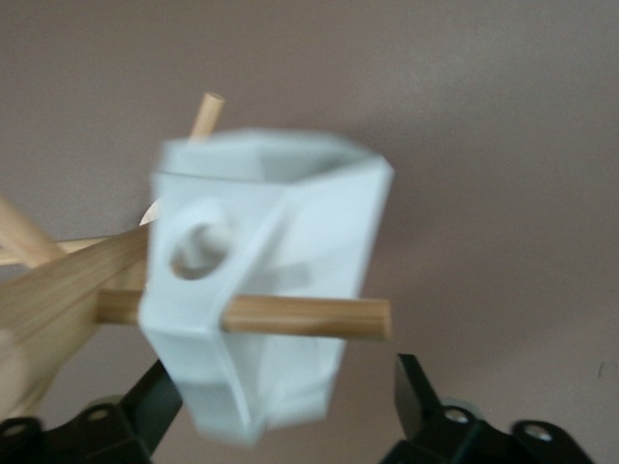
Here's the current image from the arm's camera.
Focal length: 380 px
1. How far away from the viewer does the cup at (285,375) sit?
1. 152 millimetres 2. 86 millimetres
1
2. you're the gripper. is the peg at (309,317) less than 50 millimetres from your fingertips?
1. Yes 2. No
2
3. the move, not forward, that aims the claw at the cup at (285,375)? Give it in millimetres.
1 millimetre to the left, 7 millimetres up
